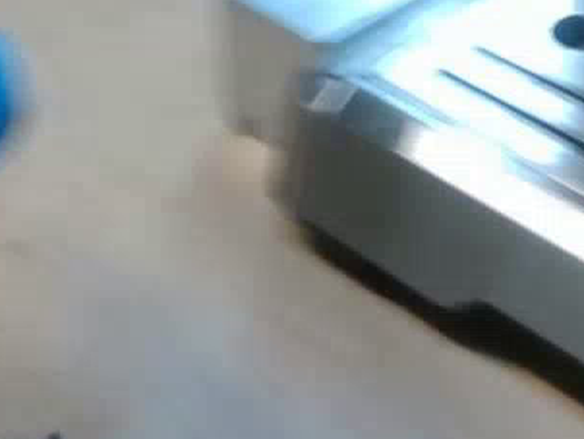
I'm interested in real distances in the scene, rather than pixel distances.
The distance of the spot at (72, 217) from the spot at (318, 70) is about 9.8 cm.
The distance of the spot at (333, 323) from the spot at (80, 200) is about 10.0 cm.
The distance of the spot at (126, 147) from the spot at (182, 205) is about 3.8 cm.
In this image, the depth of the spot at (182, 205) is roughly 37.8 cm.
Between the spot at (80, 200) and the spot at (80, 12), the object deeper in the scene is the spot at (80, 12).
Between the spot at (126, 147) and the spot at (333, 323), the more distant from the lens is the spot at (126, 147).
In camera coordinates, the spot at (318, 70) has a depth of 33.3 cm.
